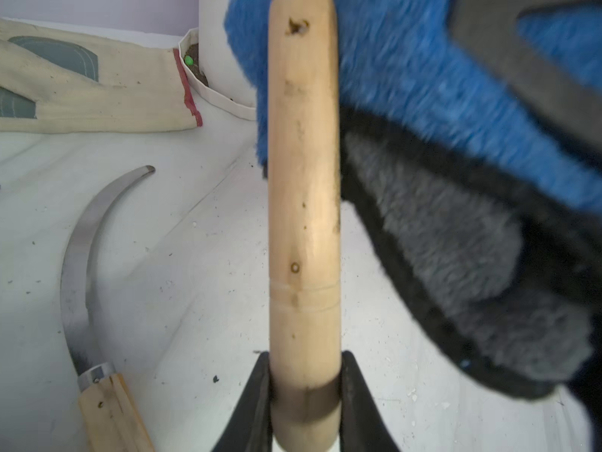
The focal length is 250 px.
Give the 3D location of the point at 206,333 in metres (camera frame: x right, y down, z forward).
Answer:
(-0.071, 0.076, 0.196)

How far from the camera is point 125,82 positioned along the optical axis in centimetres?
26.9

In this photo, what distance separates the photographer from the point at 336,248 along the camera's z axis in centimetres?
7.8

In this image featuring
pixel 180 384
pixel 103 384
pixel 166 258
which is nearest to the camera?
pixel 103 384

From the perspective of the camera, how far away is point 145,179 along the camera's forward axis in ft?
0.780

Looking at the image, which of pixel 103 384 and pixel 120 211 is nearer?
pixel 103 384

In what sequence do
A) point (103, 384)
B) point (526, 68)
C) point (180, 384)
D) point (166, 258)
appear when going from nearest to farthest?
1. point (526, 68)
2. point (103, 384)
3. point (180, 384)
4. point (166, 258)

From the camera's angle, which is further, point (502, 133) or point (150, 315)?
point (150, 315)

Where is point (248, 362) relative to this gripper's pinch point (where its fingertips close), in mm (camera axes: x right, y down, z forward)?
(-43, 48, 101)

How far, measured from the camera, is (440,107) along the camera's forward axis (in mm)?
61

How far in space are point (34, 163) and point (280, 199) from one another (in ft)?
0.822

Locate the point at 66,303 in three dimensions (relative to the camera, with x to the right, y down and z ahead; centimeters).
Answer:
(-15.5, 4.8, 17.5)

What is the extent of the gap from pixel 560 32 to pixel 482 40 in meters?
0.020

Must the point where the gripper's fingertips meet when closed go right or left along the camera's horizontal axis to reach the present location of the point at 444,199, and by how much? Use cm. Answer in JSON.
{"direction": "right", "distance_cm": 3.3}

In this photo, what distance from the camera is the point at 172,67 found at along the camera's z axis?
0.306m

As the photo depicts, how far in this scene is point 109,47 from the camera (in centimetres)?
28.5

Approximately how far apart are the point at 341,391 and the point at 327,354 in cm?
1.2

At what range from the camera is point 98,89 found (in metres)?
0.245

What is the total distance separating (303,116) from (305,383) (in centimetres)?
7.3

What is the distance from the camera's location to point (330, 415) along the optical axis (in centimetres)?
6.9

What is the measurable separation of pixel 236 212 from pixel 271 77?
7.51 inches

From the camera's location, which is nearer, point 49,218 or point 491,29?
point 491,29

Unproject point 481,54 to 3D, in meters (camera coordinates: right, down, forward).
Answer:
(0.044, -0.039, 0.059)

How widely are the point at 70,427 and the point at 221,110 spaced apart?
29.6 centimetres

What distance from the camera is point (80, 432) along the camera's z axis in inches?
5.86

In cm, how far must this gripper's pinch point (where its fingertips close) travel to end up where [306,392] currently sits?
2.0

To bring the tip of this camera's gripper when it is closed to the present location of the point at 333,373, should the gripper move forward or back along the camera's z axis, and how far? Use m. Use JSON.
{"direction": "back", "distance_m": 0.017}
